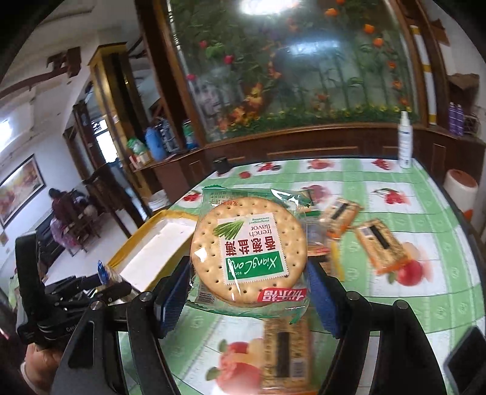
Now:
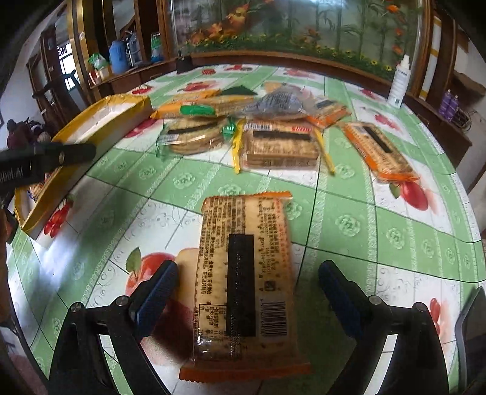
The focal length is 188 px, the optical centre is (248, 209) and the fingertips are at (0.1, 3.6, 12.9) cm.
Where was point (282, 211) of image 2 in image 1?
[305, 317]
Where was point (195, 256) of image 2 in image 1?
[260, 343]
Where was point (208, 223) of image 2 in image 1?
[267, 328]
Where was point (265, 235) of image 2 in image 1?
[295, 331]
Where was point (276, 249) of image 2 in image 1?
[301, 337]
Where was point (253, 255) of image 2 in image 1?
[289, 342]
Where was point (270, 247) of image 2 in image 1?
[298, 337]
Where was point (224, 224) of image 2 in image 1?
[275, 327]
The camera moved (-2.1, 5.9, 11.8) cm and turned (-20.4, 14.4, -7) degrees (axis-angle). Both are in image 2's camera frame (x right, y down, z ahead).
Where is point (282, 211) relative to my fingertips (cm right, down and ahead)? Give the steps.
Same point in image 1: (305, 317)
Lens distortion: too large to triangulate
Depth by eye: about 12.7 cm
Right of the camera = (x - centre x) * depth / focal length = (282 - 248) * 12.7 / 188 = 2.3 cm
Down from the camera = (y - centre y) * depth / focal length = (211 - 209) * 12.7 / 188 = 0.1 cm
Offset = (right, down, depth) - fingertips = (2.3, 0.1, 12.7) - (0.1, 3.6, 12.9) = (2.2, -3.5, -0.2) cm
Between the fingers? no
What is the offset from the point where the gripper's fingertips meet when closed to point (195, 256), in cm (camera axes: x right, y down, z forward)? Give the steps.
Same point in image 1: (260, 343)
Lens distortion: too large to triangulate
Depth by eye: about 12.1 cm
Right of the camera: about -3.5 cm
Down from the camera: about 3.2 cm
Offset = (right, down, depth) - fingertips = (-3.5, 3.2, 12.1) - (0.1, 3.6, 12.9) = (-3.6, -0.4, -0.8) cm
Between the fingers? maybe
